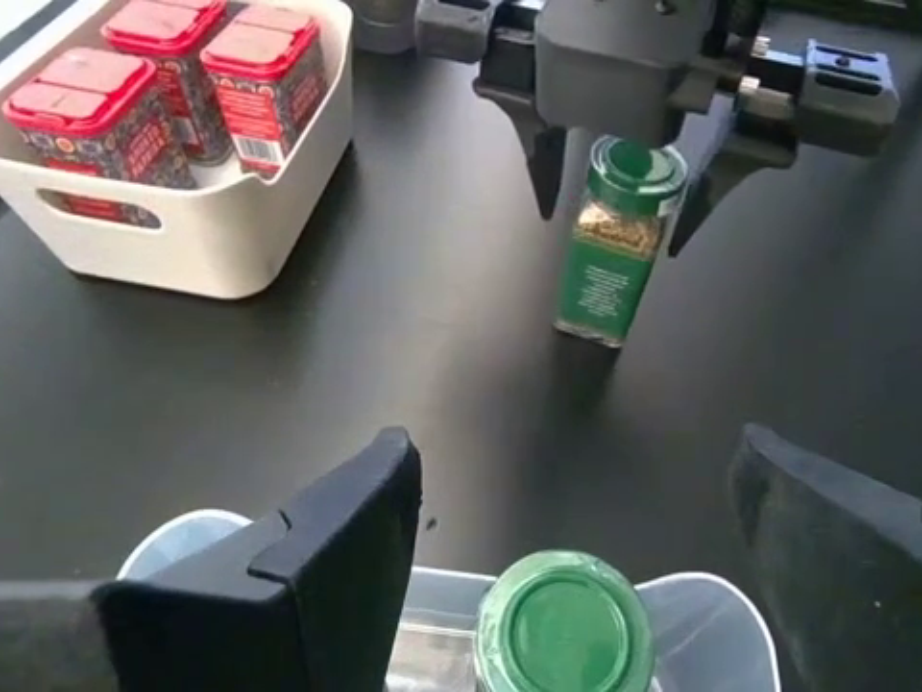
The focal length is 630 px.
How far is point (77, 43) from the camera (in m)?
0.33
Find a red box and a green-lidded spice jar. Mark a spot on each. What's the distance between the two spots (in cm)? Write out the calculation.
Red box: pixel (262, 58), depth: about 33.2 cm
Green-lidded spice jar: pixel (563, 631), depth: about 15.5 cm
Offset across the image: about 27.2 cm
Depth offset = 33.2 - 15.5 = 17.7 cm
Total distance = sqrt(offset across the image^2 + depth offset^2) = sqrt(27.2^2 + 17.7^2) = 32.5 cm
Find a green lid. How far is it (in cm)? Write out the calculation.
Pixel: (636, 173)
Edge pixels: (590, 171), (683, 186)
Size in the image = sqrt((683 - 590)^2 + (186 - 171)^2) = 94 px
Physical size: about 4.1 cm
Depth = focal length * physical size / size in the image = 630 * 4.1 / 94 = 27.5 cm
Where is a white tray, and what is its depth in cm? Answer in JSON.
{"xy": [214, 256], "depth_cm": 31.2}
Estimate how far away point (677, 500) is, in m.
0.30
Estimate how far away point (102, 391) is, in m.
0.30
